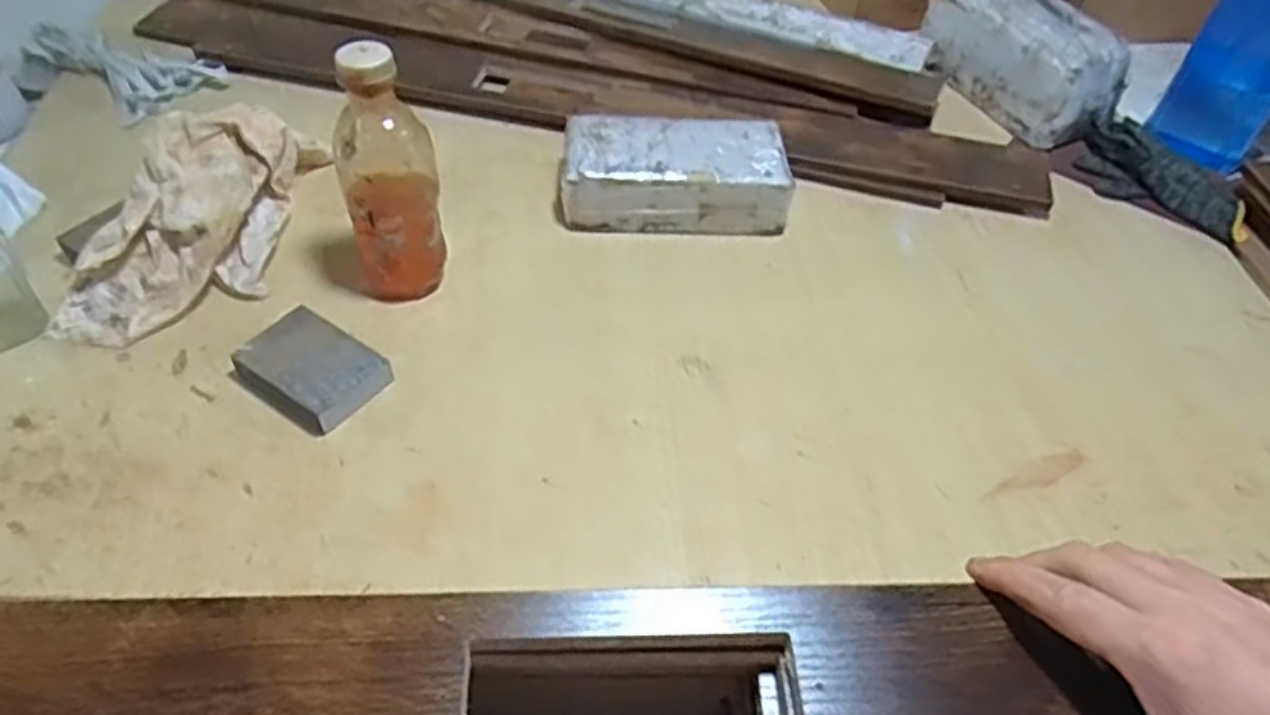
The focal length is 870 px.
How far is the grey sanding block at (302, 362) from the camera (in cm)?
65.9
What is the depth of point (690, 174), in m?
0.78
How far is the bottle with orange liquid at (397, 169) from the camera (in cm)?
66.5
